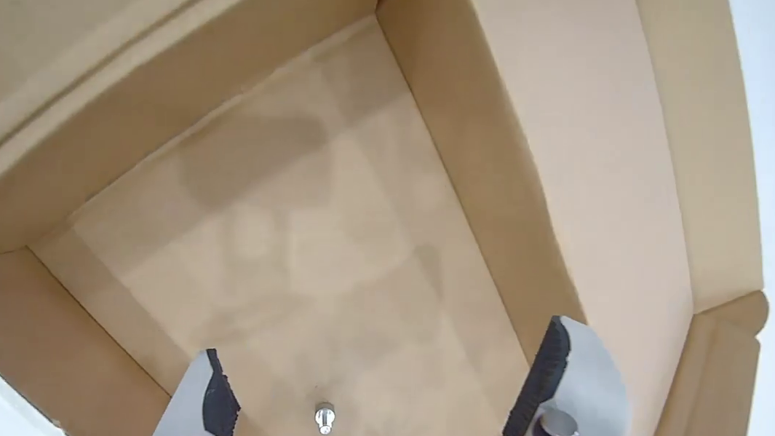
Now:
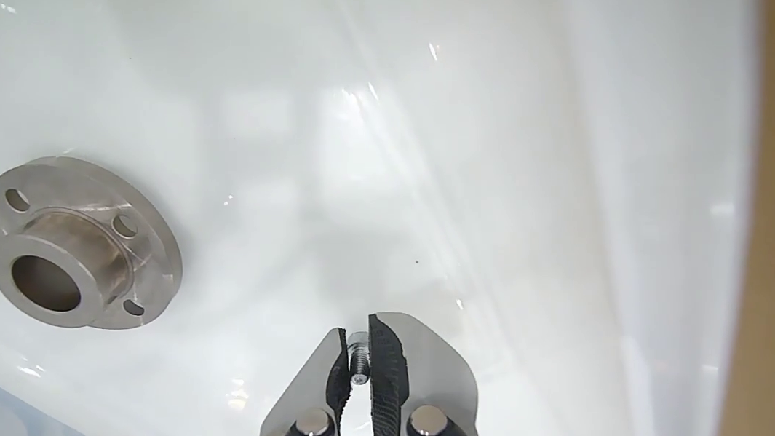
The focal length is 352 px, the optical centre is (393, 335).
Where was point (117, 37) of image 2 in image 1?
out of view
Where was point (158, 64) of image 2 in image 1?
out of view
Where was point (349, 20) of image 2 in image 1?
out of view
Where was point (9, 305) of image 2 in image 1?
out of view
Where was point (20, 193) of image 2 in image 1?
out of view
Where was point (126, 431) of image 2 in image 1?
out of view
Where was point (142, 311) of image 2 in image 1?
out of view
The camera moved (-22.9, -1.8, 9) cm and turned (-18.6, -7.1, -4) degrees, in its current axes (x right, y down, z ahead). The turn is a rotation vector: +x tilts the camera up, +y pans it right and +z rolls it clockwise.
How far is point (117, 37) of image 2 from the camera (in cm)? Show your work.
In image 1: out of view, so can't triangulate
Estimated depth ~ 7.8 cm
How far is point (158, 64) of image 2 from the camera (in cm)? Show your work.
In image 1: out of view, so can't triangulate
Estimated depth ~ 8.2 cm
